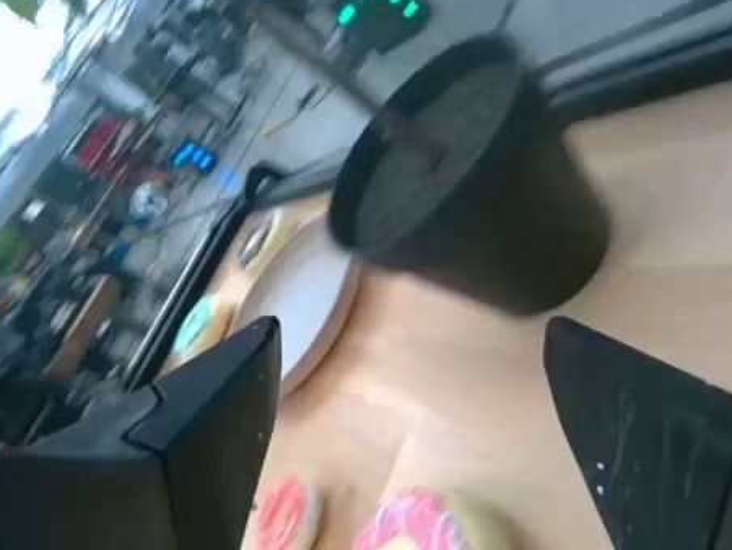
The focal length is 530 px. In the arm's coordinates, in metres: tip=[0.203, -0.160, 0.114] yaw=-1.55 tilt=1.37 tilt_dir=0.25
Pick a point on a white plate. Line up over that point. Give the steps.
White plate: at (305, 288)
Where the gripper would land: (712, 532)
Gap right in the image ≈ -0.232 m
Gap up in the image ≈ 0.293 m
Image right, in the arm's axes = (cos(yaw), sin(yaw)) = (cos(-1.55), sin(-1.55)) = (0.021, -1.000)
Image up, in the arm's axes = (-sin(yaw), cos(yaw)) = (1.000, 0.021)
Move = gap right × image right + gap up × image up = -0.232 × (0.021, -1.000) + 0.293 × (1.000, 0.021) = (0.288, 0.238) m
Target = tip + move = (0.203, -0.160) + (0.288, 0.238) = (0.491, 0.078) m
Distance to move = √(0.288² + 0.238²) = 0.374 m
Lined up already (within 0.02 m)? 0.374 ≥ 0.02, so no
